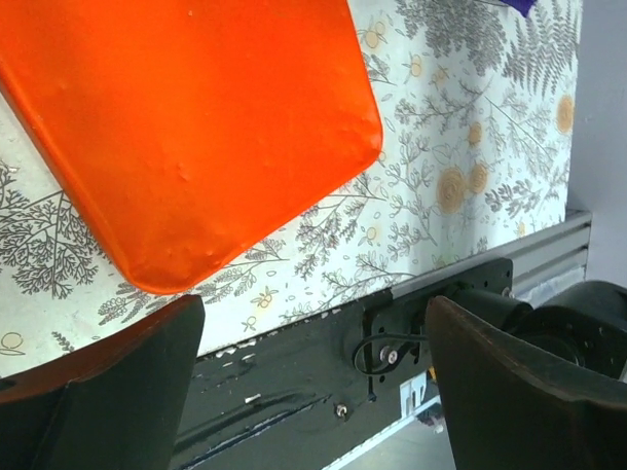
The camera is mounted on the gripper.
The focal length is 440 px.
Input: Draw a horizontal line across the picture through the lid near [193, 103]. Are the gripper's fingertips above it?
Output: no
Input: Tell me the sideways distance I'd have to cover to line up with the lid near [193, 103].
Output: 0.060 m left
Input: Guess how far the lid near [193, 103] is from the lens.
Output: roughly 0.215 m
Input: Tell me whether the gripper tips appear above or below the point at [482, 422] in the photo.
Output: above
